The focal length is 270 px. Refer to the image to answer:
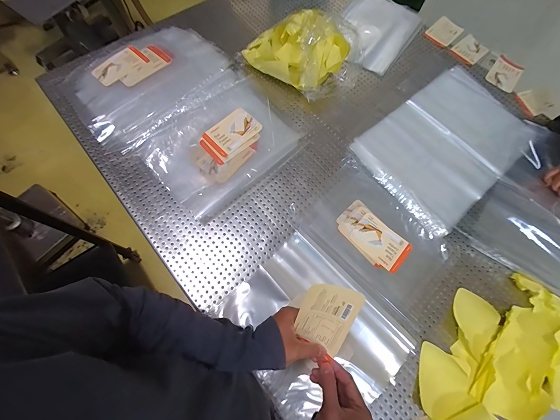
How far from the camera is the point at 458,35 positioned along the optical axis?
2.829 ft

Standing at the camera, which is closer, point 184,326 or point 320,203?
point 184,326

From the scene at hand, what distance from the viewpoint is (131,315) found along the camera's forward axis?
355 millimetres

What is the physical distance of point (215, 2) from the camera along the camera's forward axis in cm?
83.3

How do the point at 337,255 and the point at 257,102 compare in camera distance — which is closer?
the point at 337,255

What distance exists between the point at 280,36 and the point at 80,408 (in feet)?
2.530

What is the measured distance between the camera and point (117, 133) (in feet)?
2.011

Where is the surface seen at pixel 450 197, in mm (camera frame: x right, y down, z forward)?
(421, -30, 663)

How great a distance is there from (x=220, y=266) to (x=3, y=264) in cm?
43.7

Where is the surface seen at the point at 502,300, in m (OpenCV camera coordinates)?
(0.481, 0.196, 0.583)

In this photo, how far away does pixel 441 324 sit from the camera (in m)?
0.566

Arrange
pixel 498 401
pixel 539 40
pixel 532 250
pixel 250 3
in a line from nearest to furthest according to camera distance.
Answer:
pixel 498 401 < pixel 532 250 < pixel 250 3 < pixel 539 40

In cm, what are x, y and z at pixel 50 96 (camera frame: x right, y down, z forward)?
(-56.0, -27.7, 65.7)

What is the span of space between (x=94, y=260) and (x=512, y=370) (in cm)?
142.9

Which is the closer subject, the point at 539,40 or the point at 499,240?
the point at 499,240

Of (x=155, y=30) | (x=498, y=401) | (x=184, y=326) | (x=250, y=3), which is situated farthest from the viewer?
(x=250, y=3)

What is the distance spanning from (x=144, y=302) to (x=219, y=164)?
13.87 inches

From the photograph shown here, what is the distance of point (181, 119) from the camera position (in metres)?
0.652

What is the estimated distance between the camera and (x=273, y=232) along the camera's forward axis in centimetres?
61.0

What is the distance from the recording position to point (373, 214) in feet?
2.095

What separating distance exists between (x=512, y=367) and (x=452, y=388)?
138 mm

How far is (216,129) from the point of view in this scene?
0.660m

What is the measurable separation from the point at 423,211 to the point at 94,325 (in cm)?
65.8
